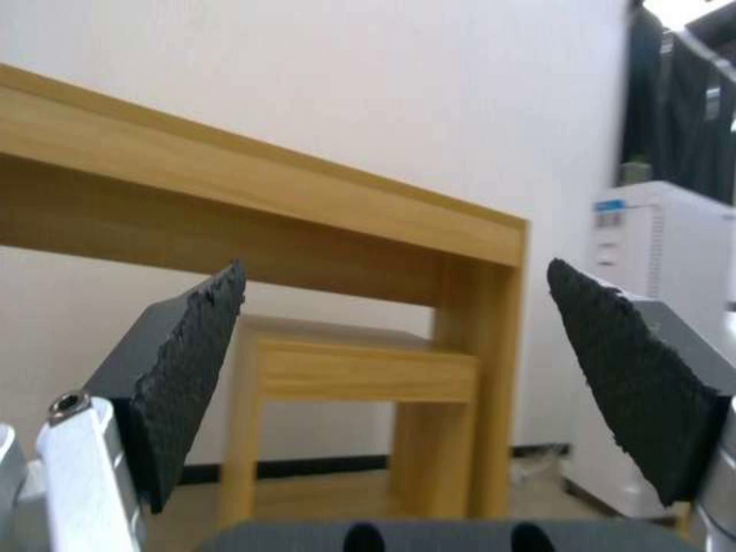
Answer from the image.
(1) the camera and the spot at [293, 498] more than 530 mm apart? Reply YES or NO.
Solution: YES
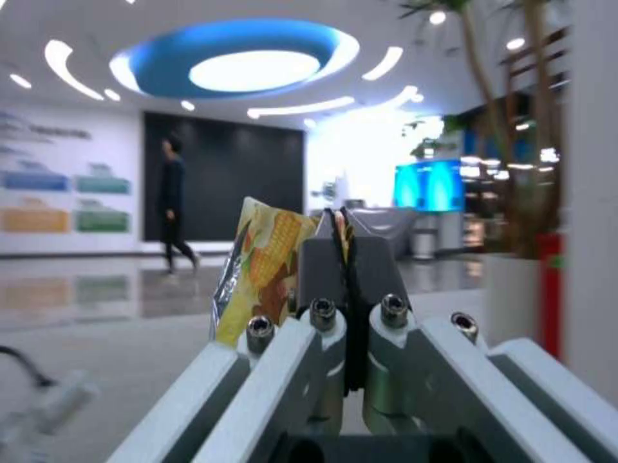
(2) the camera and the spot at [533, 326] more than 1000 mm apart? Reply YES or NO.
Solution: YES
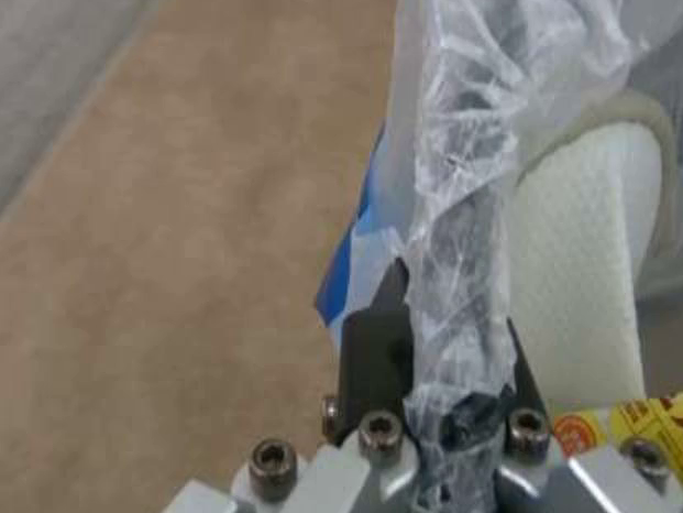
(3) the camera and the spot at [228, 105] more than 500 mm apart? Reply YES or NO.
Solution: YES
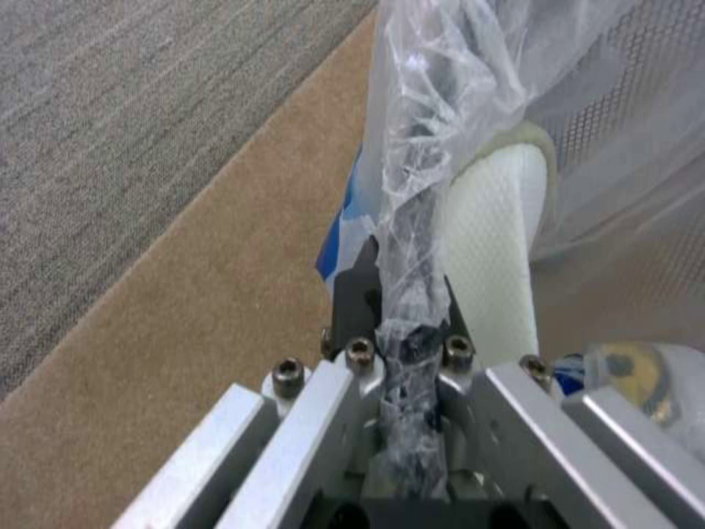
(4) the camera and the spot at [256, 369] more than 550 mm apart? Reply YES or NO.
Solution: NO
